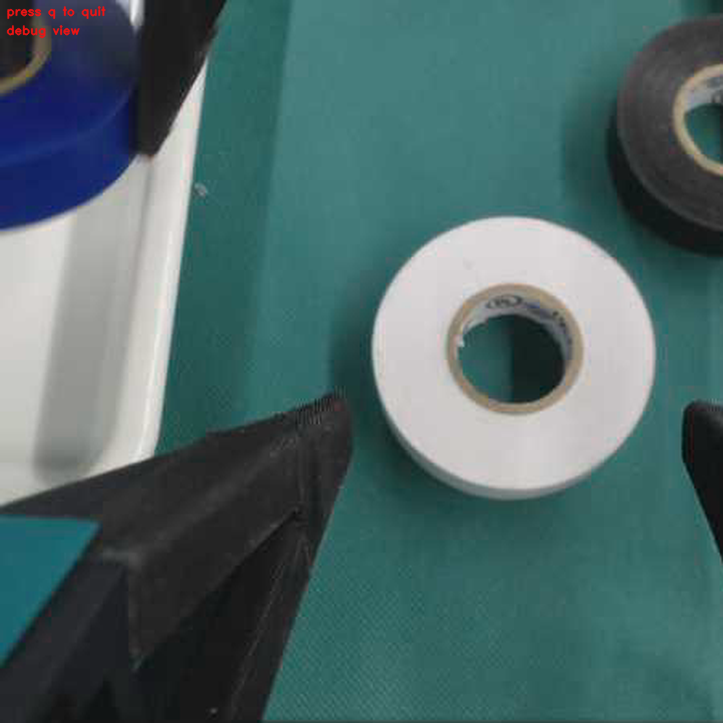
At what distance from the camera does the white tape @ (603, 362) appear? Approx. 27.0 cm.
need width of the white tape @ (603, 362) Approx. 7.5 cm.
